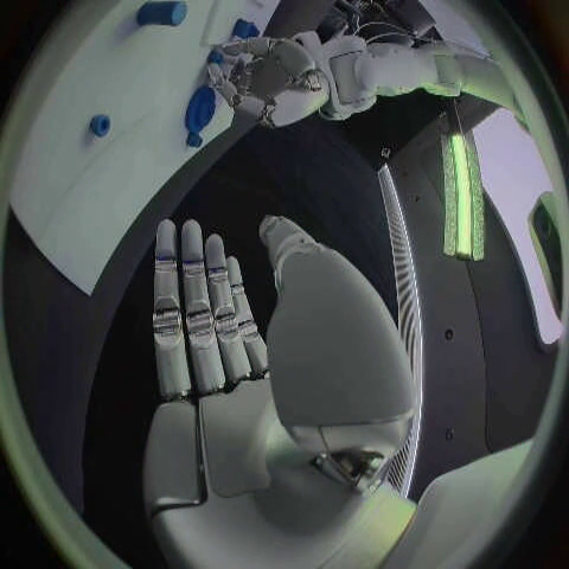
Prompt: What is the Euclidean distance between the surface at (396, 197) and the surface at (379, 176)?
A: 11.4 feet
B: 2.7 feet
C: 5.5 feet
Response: B: 2.7 feet

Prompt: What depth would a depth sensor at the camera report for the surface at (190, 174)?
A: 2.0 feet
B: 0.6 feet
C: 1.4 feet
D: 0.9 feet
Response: D: 0.9 feet

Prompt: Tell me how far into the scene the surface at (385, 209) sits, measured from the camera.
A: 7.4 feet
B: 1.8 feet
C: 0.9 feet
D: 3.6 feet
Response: A: 7.4 feet

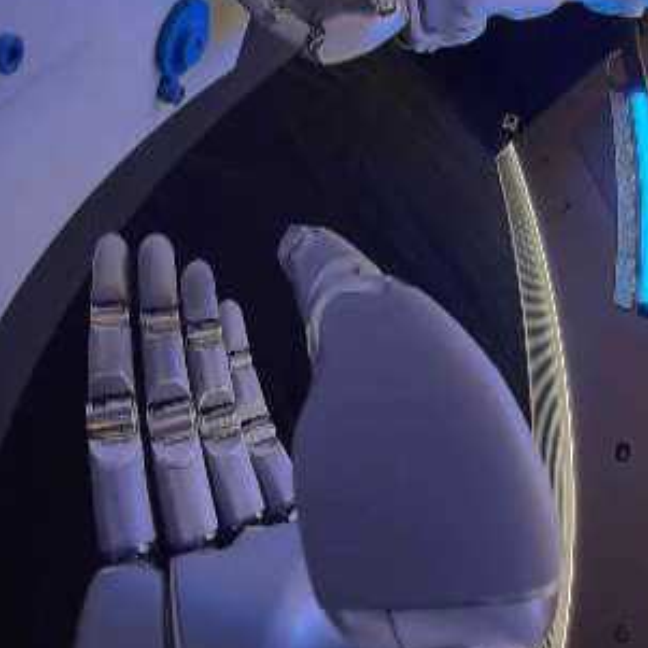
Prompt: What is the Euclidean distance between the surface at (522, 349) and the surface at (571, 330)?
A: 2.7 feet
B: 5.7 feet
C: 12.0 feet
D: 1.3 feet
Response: D: 1.3 feet

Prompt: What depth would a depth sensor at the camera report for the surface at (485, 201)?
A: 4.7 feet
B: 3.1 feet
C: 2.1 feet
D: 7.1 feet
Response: D: 7.1 feet

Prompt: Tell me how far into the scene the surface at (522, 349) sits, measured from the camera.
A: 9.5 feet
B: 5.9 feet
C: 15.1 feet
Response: B: 5.9 feet

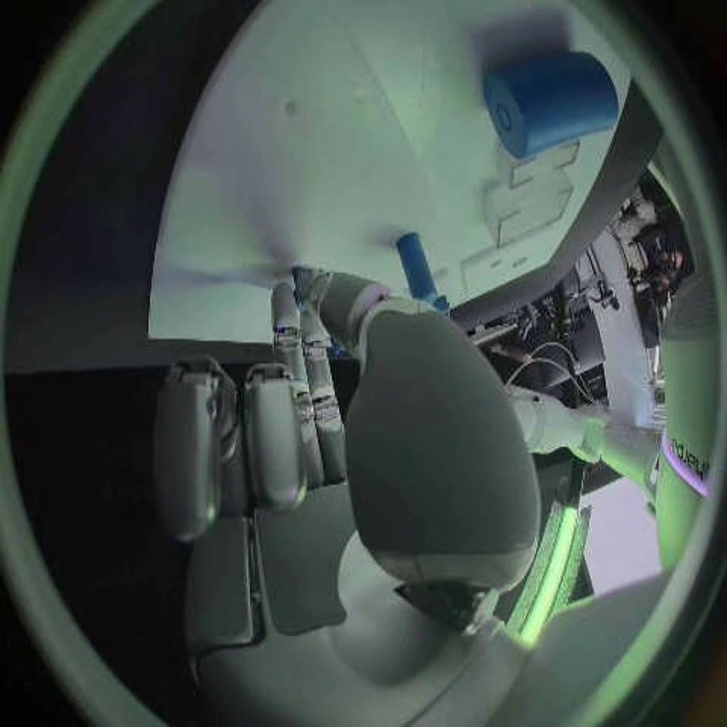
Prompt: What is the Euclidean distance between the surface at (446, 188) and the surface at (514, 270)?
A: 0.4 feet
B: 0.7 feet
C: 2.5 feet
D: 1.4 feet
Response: B: 0.7 feet

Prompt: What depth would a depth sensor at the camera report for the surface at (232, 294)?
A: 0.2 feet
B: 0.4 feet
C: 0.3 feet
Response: B: 0.4 feet

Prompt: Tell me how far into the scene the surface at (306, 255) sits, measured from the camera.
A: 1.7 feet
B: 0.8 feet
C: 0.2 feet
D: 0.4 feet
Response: D: 0.4 feet

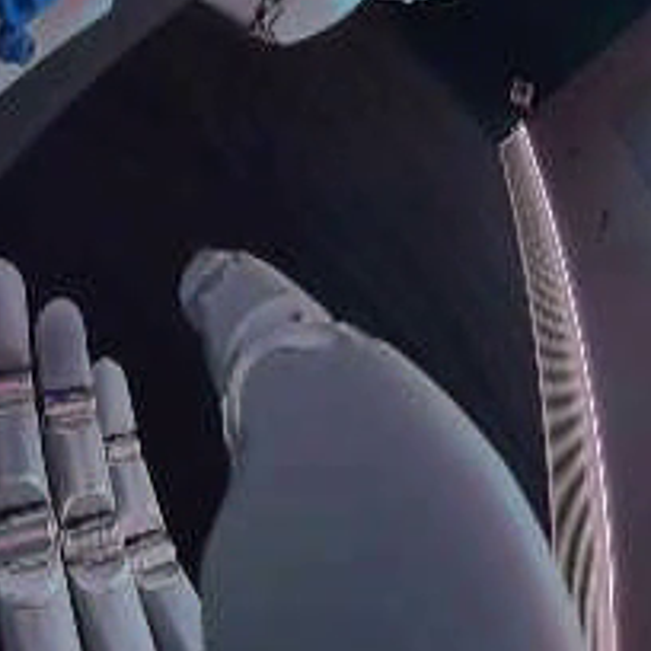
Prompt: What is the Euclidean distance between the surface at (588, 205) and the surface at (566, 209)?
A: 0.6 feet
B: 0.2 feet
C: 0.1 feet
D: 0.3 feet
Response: A: 0.6 feet

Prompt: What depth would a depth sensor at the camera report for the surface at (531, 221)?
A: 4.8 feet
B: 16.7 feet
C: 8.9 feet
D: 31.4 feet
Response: C: 8.9 feet

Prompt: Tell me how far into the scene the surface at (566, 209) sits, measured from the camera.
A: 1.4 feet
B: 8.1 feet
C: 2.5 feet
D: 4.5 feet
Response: B: 8.1 feet

